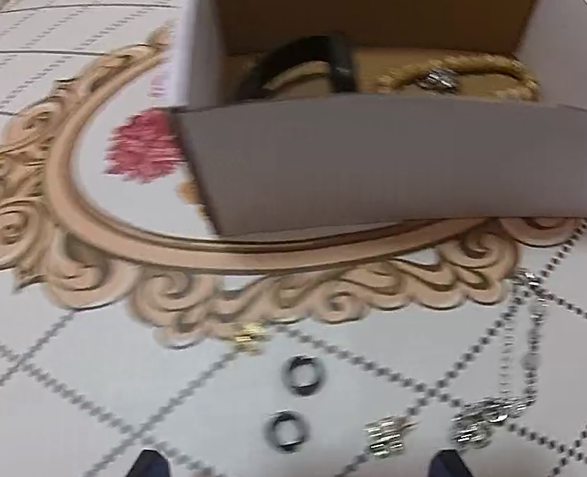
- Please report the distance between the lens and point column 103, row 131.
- Around 206 mm
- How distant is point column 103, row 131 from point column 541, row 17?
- Around 236 mm
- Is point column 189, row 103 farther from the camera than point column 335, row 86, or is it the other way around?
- Point column 335, row 86
